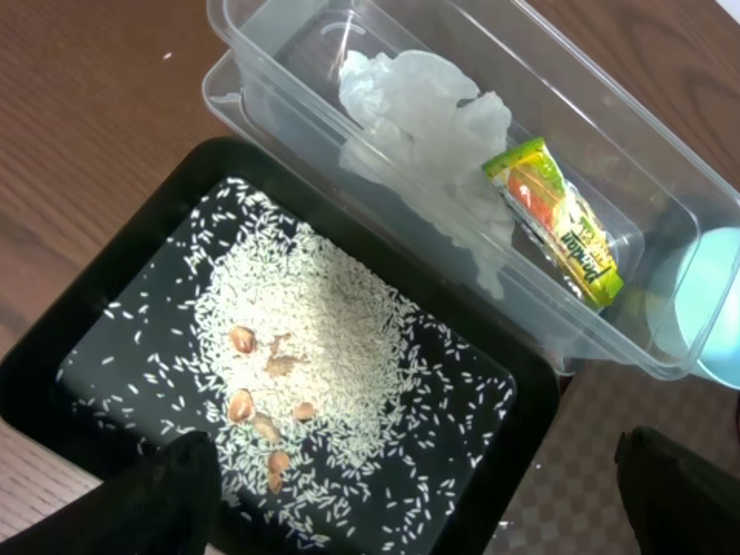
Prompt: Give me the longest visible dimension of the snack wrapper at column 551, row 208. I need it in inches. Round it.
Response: 5 inches

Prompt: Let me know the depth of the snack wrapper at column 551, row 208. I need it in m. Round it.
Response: 0.36 metres

